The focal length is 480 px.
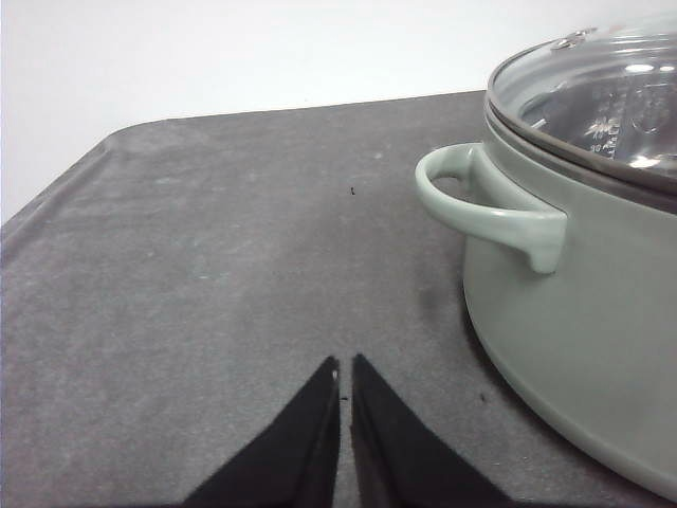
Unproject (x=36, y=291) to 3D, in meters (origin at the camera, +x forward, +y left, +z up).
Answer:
(0.380, 0.248, -0.030)

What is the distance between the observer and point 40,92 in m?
0.69

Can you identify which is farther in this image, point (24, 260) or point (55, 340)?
point (24, 260)

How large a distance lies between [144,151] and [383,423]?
63.6 centimetres

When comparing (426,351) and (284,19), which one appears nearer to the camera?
(426,351)

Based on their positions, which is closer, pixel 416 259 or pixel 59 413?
pixel 59 413

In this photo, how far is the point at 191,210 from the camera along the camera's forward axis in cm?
47.5

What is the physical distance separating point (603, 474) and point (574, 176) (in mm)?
141

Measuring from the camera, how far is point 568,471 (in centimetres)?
21.8

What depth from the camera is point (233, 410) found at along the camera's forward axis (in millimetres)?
266

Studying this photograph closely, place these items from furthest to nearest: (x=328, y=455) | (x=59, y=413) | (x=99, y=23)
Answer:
(x=99, y=23)
(x=59, y=413)
(x=328, y=455)

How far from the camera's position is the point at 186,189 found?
517 millimetres

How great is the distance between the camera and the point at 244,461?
0.258 ft

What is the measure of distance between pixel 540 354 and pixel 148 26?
0.67 metres

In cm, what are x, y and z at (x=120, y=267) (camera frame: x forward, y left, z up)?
(39.8, 19.1, -1.2)

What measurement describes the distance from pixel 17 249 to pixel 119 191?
0.12m

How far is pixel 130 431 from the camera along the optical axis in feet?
0.85

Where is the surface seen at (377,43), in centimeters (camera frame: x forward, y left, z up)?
(66.9, -3.5, 29.1)

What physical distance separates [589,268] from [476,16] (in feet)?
1.95

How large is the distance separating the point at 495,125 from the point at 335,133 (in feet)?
1.45

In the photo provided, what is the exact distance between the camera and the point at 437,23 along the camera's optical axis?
0.66 m

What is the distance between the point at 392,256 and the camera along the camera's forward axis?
14.79 inches

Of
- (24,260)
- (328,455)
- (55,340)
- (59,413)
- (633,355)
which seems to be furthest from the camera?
(24,260)
